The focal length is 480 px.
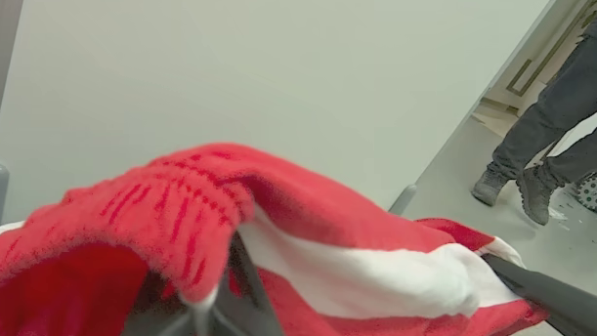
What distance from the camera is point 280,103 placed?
2.455 ft

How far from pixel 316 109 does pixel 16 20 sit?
482 millimetres

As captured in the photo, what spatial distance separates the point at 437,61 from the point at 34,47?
70.3cm

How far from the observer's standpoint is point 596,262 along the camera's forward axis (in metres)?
2.714

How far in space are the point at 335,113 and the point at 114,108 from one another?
1.311 feet

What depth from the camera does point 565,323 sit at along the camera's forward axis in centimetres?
27.9

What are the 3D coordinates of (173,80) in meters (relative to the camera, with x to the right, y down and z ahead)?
(-0.156, -0.111, 0.596)

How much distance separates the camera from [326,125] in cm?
85.3

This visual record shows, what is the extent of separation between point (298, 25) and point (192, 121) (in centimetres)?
19.1

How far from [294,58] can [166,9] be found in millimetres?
226

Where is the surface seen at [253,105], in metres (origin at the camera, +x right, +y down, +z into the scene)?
(-0.066, -0.092, 0.714)

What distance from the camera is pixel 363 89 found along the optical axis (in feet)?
2.811

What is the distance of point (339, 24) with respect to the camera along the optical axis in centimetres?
73.0

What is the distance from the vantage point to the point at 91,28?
0.490 metres

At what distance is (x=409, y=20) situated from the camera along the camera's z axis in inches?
32.49

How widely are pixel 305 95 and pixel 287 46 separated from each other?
10.1 centimetres

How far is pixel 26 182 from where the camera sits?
53.7 centimetres

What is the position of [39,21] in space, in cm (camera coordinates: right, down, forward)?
(-25.6, -15.1, 44.9)
